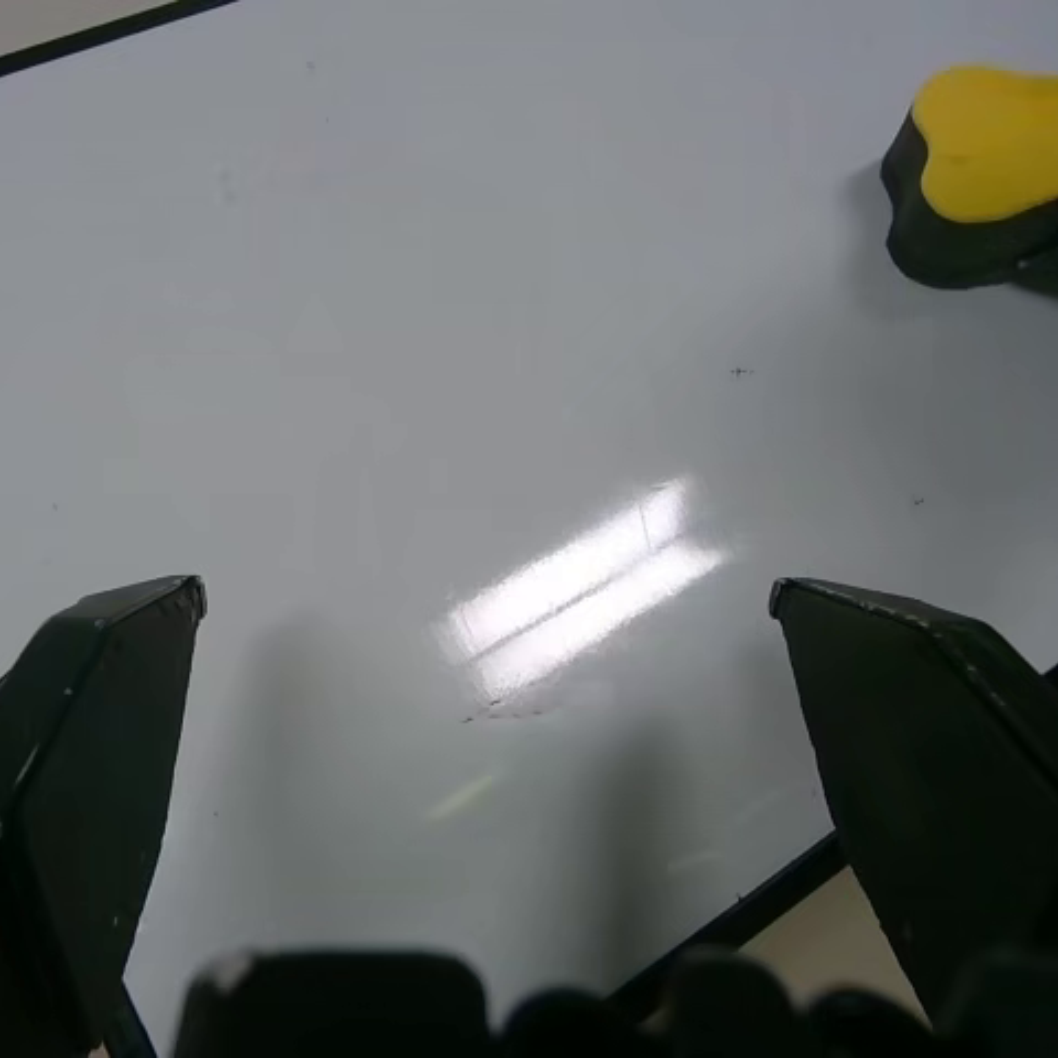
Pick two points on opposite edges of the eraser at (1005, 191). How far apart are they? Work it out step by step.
True size ~ 3.9 cm
Endpoints: (1001, 69), (1009, 283)
Size in pixels = sqrt((1009 - 1001)**2 + (283 - 69)**2) = 214 px
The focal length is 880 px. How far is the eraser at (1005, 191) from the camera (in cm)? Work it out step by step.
Depth = focal length * true size / size in pixels = 880 * 3.9 / 214 = 16.0 cm
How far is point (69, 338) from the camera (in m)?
0.15
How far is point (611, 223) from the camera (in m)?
0.17
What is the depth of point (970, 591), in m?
0.14
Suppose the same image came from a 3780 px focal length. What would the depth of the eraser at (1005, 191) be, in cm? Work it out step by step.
Depth = focal length * true size / size in pixels = 3780 * 3.9 / 214 = 68.9 cm
